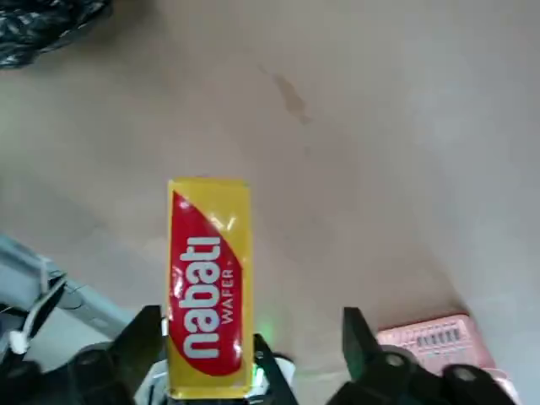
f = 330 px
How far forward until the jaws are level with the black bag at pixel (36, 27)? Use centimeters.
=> Roughly 25.3 centimeters ahead of the tips.
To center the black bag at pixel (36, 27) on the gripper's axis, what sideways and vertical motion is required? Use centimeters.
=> Move 27.2 centimeters left and 23.1 centimeters up.
